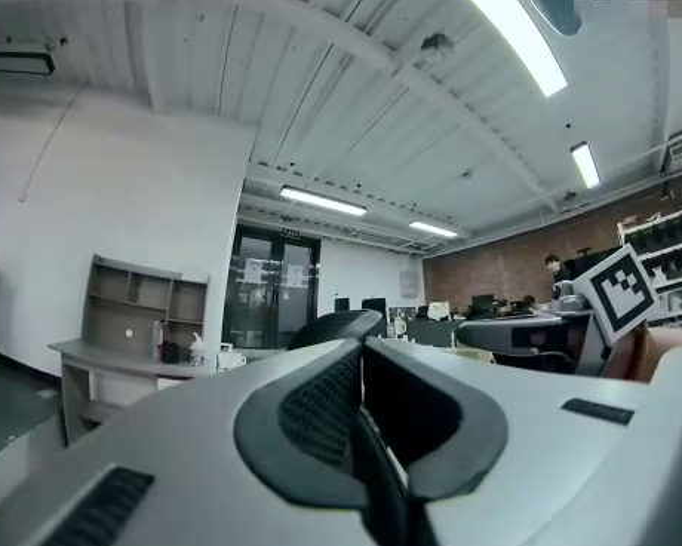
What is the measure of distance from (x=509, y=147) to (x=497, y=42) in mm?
1394

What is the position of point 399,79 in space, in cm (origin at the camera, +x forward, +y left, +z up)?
(117.6, -40.3, 136.0)

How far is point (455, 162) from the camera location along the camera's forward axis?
2.380 metres

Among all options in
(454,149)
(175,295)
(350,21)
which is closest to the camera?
(350,21)

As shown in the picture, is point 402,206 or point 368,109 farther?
point 402,206

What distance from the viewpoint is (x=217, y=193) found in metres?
1.726

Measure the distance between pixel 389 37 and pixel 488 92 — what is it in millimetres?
1044

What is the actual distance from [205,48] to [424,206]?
3718mm

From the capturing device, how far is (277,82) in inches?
56.72

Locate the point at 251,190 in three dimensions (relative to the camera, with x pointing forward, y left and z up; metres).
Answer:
(3.293, 1.459, 1.272)

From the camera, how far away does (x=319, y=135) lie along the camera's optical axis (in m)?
2.111

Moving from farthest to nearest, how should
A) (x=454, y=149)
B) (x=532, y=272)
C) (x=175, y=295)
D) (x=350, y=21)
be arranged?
1. (x=532, y=272)
2. (x=454, y=149)
3. (x=175, y=295)
4. (x=350, y=21)

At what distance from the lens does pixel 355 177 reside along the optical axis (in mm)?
2889

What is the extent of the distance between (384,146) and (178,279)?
2.372 metres

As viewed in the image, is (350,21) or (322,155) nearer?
(350,21)

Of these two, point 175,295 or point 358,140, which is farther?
point 358,140

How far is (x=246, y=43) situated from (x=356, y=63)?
870mm

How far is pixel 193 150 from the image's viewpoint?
162.9 centimetres

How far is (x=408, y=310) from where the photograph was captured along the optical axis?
286.5cm

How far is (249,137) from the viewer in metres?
1.898

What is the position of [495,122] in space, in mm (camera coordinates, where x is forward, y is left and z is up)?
(1623, -1585, 1481)

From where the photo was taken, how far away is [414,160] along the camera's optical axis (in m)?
2.446

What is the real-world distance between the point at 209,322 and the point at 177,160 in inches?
54.51
